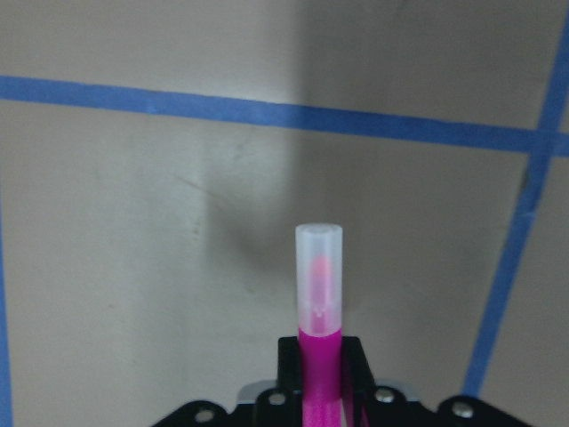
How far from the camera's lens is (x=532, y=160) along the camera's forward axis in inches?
7.07

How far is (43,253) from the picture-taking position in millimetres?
195

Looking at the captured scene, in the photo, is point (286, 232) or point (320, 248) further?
point (286, 232)

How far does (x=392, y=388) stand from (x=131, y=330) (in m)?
0.141

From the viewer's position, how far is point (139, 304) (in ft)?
0.662

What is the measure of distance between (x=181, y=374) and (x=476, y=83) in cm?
19.4

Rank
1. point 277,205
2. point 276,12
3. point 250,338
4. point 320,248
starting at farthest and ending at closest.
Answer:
point 250,338 → point 277,205 → point 276,12 → point 320,248

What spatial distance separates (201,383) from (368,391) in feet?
0.420

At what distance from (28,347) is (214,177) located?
13.5 centimetres

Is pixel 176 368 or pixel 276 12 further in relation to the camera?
pixel 176 368

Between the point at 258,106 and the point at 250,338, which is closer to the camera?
the point at 258,106

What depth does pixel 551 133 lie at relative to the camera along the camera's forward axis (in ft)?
0.581

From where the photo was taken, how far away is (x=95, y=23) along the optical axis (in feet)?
0.535

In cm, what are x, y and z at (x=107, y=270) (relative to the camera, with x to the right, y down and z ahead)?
(-8.7, 2.8, 19.7)

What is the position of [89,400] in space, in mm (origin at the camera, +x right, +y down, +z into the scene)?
(-108, 101, 221)

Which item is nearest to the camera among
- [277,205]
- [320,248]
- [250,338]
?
[320,248]

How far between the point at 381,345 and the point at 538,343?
0.077 metres

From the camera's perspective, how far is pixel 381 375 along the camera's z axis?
0.213 metres

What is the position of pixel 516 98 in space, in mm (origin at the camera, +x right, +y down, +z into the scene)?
(92, -47, 170)

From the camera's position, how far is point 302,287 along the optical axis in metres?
0.145

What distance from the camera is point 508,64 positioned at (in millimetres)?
165

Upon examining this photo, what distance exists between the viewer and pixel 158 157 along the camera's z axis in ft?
0.592

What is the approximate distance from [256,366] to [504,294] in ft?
0.414
